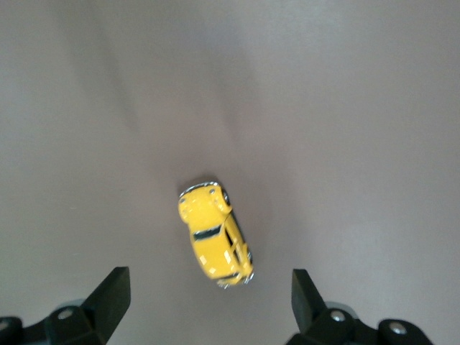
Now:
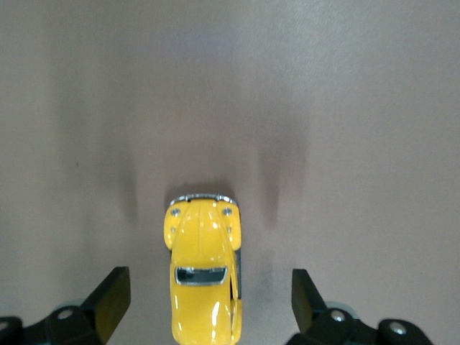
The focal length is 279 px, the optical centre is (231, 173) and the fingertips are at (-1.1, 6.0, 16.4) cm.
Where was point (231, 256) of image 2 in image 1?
[222, 217]
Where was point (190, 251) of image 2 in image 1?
[197, 220]
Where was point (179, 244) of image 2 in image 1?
[190, 218]
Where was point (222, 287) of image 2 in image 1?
[221, 237]
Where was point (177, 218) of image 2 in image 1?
[184, 204]
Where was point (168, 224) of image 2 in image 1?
[180, 209]
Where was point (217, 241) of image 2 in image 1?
[211, 210]
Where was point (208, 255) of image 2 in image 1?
[208, 220]
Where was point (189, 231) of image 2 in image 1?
[194, 209]
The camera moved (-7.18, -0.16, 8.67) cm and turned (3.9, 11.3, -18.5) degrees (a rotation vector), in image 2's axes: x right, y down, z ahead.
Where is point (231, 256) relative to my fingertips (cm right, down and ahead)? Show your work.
Same point in image 1: (222, 217)
Lens distortion: small
With the camera's turn undone = (222, 217) rotated by (-3.9, -11.3, 18.5) degrees = (149, 224)
Disparity in x = 149 − 231 = -82 px
Pixels from centre = 149 − 231 = -82 px
Depth = (focal length × move right − pixels from centre × move ahead) / disparity = (279 × (-7.18) − (-82) × 8.67) / (-82) = (-2003.22 − (-710.94)) / (-82) = -1292.28 / (-82) = 15.8 cm
Right of the camera = (x − centre x) × depth / focal length = (231 − 231) × 15.8 / 279 = 0.0 cm
Down from the camera = (y − centre y) × depth / focal length = (256 − 173) × 15.8 / 279 = 4.7 cm
Offset = (right, down, depth) − fingertips = (0.0, 4.7, 15.8) − (-1.1, 6.0, 16.4) = (1.1, -1.3, -0.6) cm
Would closing now pinch that exact spot? maybe
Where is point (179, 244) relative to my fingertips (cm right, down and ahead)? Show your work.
Same point in image 1: (190, 218)
Lens distortion: small
With the camera's turn undone = (190, 218) rotated by (-3.9, -11.3, 18.5) degrees = (115, 215)
Disparity in x = 115 − 179 = -64 px
Pixels from centre = 115 − 231 = -116 px
Depth = (focal length × move right − pixels from centre × move ahead) / disparity = (279 × (-7.18) − (-116) × 8.67) / (-64) = (-2003.22 − (-1005.72)) / (-64) = -997.5 / (-64) = 15.6 cm
Right of the camera = (x − centre x) × depth / focal length = (179 − 231) × 15.6 / 279 = -2.9 cm
Down from the camera = (y − centre y) × depth / focal length = (244 − 173) × 15.6 / 279 = 4.0 cm
Offset = (right, down, depth) − fingertips = (-2.9, 4.0, 15.6) − (-1.1, 6.0, 16.4) = (-1.8, -2.0, -0.8) cm
Would closing now pinch that exact spot? no
